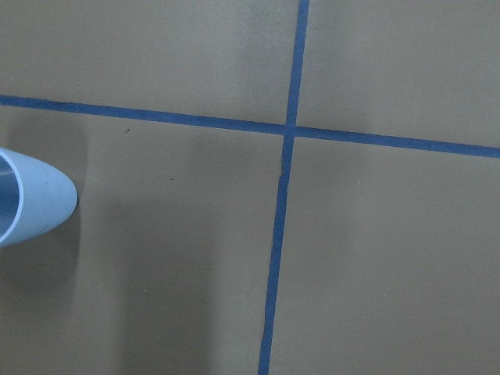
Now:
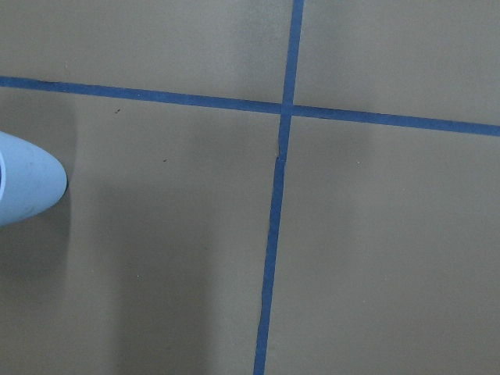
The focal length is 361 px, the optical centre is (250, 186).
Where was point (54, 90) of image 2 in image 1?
[66, 110]
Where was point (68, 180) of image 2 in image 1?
[78, 197]
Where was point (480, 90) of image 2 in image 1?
[476, 113]
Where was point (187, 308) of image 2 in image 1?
[192, 322]
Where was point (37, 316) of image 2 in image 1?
[46, 329]
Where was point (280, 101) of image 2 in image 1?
[284, 123]
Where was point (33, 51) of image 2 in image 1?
[46, 73]
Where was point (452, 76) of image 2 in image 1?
[449, 100]
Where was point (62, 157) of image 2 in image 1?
[73, 175]
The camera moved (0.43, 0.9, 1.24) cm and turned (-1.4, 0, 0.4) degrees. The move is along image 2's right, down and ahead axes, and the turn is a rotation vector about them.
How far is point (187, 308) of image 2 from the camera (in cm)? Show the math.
Match in image 1: (192, 322)
Lens distortion: small
With the camera's turn undone = (192, 322) rotated by (1.4, 0, -0.4) degrees = (193, 312)
Parallax in x = 193 - 187 = 6 px, too small to triangulate
Depth ≈ 34.3 cm
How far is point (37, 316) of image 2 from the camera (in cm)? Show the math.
Match in image 1: (46, 329)
Lens distortion: small
With the camera's turn undone = (46, 329) rotated by (1.4, 0, -0.4) degrees = (49, 320)
Parallax in x = 49 - 37 = 12 px
Pixels from centre = 49 - 250 = -201 px
Depth = (focal length × move right - pixels from centre × move ahead) / parallax = (361 × 0.43 - (-201) × 1.24) / 12 = (155.23 - (-249.24)) / 12 = 404.47 / 12 = 33.7 cm
